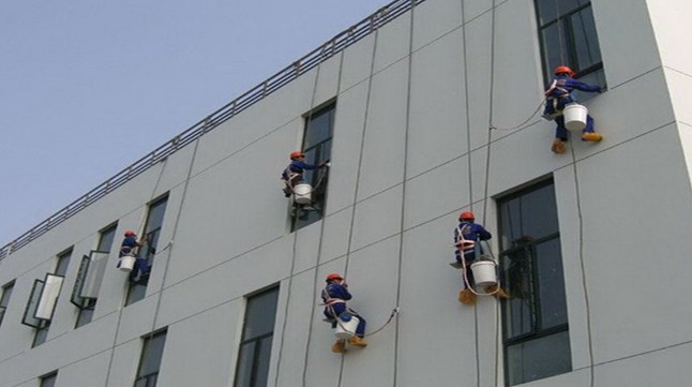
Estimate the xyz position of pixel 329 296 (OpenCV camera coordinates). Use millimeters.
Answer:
(-234, 1447, 11462)

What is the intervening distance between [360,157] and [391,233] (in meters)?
1.99

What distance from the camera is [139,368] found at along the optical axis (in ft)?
50.7

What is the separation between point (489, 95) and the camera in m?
11.8

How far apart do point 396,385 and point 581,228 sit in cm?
309

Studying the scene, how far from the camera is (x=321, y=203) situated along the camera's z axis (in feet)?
45.5

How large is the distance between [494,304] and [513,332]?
0.41m

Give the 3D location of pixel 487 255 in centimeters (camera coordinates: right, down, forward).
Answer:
(173, 76, 996)

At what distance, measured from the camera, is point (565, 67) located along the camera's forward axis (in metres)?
10.7

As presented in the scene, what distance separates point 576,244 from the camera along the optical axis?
9491 millimetres

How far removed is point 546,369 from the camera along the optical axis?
363 inches

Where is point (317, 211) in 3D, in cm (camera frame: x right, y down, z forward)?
(-48, 31, 1390)

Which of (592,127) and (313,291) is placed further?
(313,291)

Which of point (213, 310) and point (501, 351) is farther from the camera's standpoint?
point (213, 310)

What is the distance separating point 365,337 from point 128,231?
9.10m

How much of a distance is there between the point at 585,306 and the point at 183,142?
12.1 m

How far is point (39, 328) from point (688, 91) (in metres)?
15.6

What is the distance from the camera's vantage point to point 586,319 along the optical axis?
8933 millimetres

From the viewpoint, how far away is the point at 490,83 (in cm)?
1191

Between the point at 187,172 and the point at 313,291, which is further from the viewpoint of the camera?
the point at 187,172

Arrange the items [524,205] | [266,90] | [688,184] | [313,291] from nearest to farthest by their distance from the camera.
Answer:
1. [688,184]
2. [524,205]
3. [313,291]
4. [266,90]

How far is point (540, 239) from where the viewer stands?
10.1 m

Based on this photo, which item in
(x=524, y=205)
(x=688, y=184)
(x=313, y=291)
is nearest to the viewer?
(x=688, y=184)
